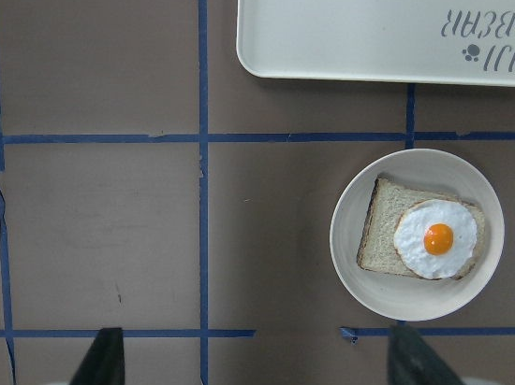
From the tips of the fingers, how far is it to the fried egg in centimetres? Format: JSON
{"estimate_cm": 40.2}

